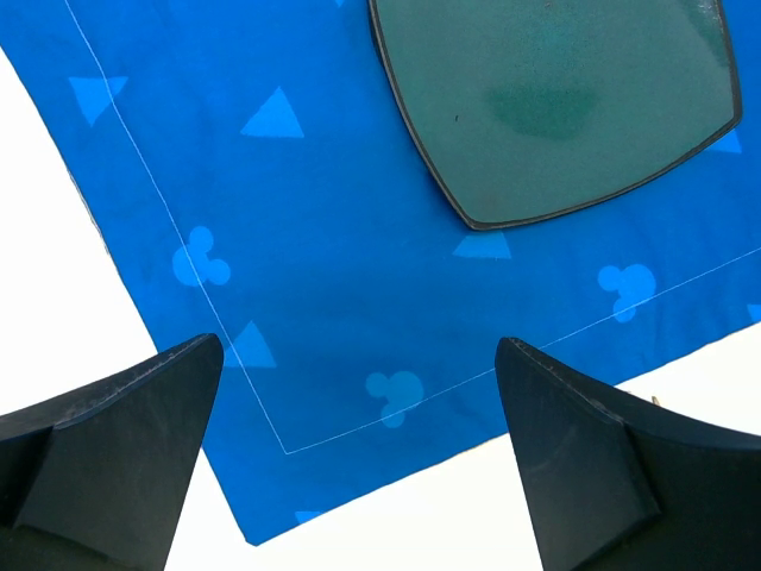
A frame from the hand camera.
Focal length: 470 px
gap between jaw tips and the dark teal plate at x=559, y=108?

I estimate 0.197 m.

Give me the fingertip distance to the blue placemat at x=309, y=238.

About 0.135 m from the blue placemat.

